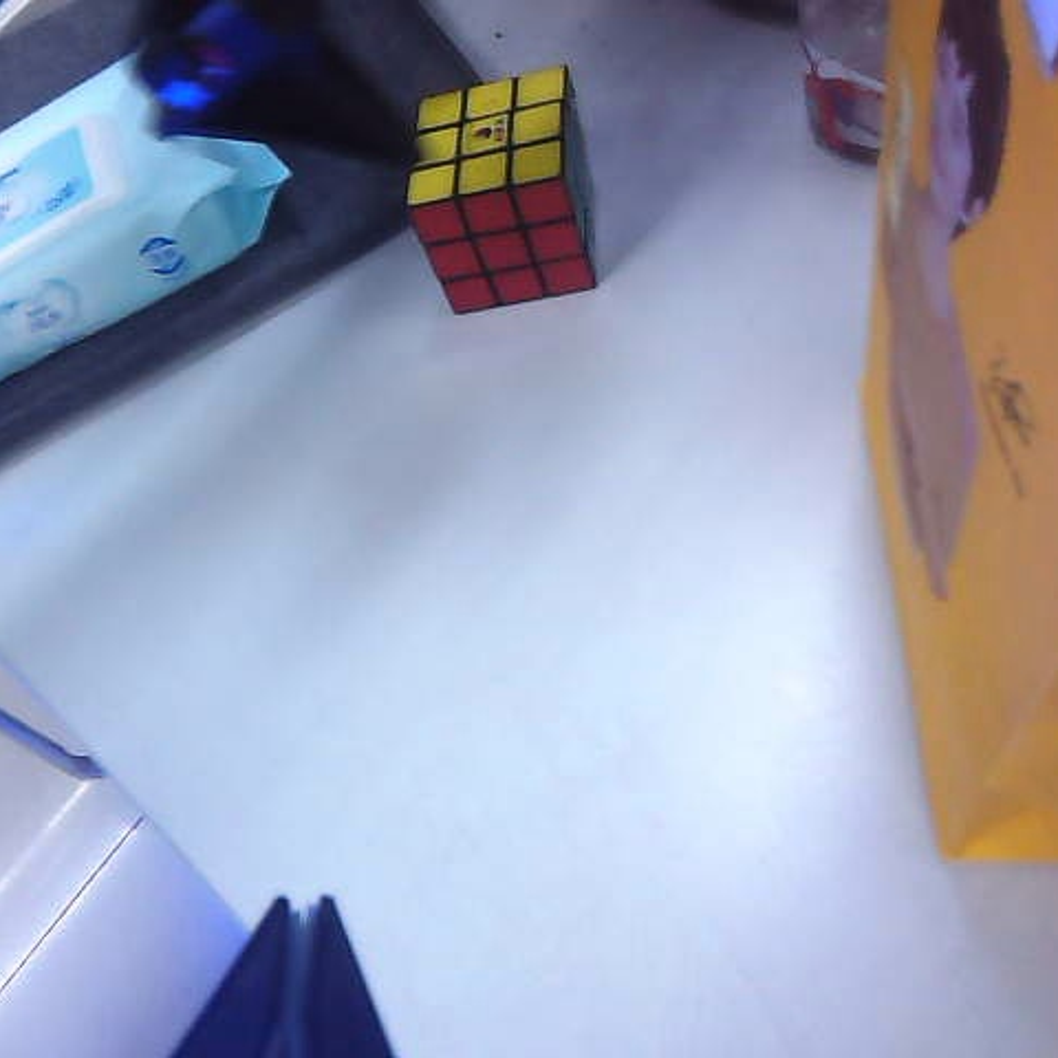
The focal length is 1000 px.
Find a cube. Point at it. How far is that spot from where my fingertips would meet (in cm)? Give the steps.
Where the fingertips would meet: at (302, 916), depth ~ 9.6 cm
Cube: at (501, 188), depth ~ 34.9 cm
Forward = object depth - fingertip depth = 34.9 - 9.6 = 25.3 cm
Right of the fingertips ~ 4.6 cm
Down from the fingertips ~ -15.5 cm
Total distance = sqrt(forward**2 + right**2 + down**2) = sqrt(25.3**2 + 4.6**2 + (-15.5)**2) = 30.0 cm
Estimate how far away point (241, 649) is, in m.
0.365
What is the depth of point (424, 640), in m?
0.341
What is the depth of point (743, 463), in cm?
33.1
